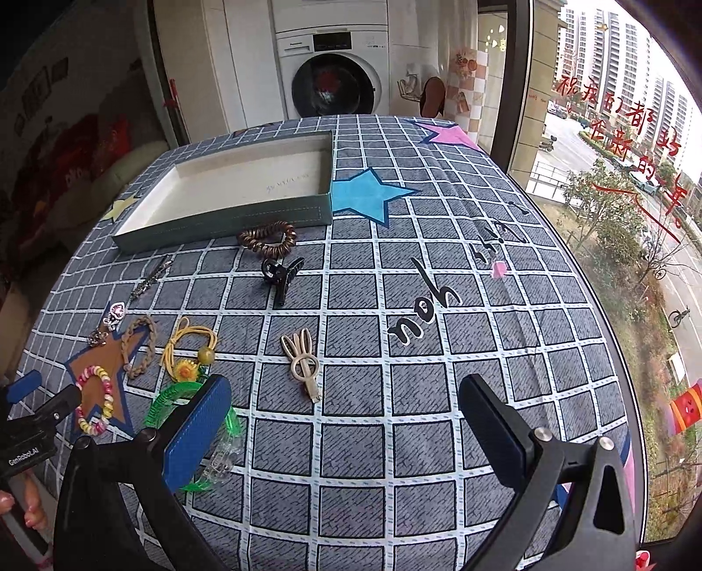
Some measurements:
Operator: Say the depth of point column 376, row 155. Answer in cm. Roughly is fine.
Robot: 37 cm
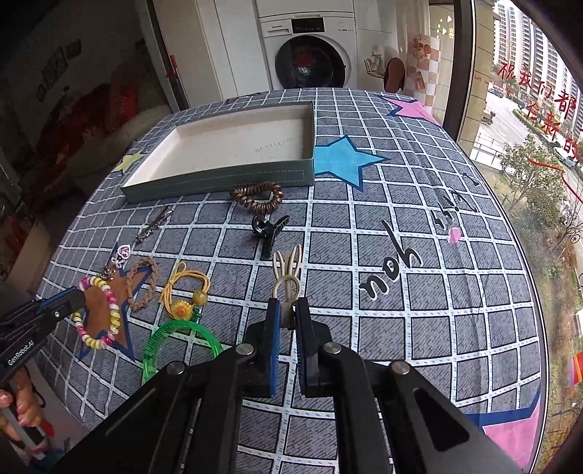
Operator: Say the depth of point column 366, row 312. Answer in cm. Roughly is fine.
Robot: 16 cm
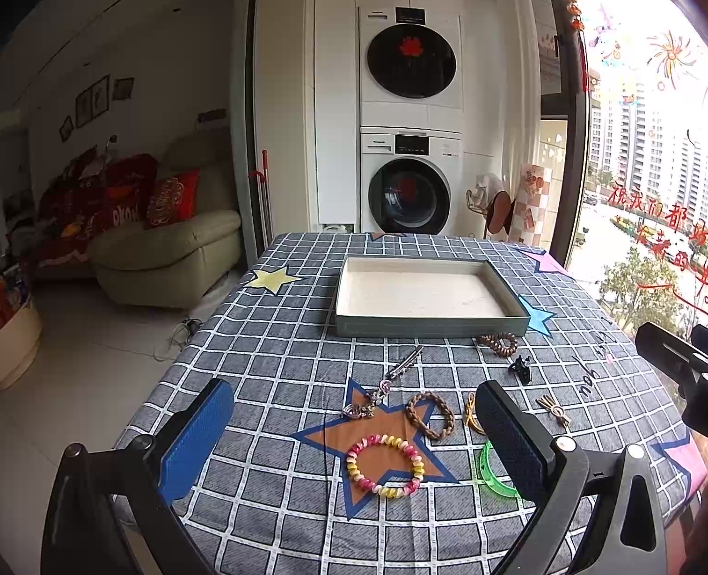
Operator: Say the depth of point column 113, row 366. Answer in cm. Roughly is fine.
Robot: 102 cm
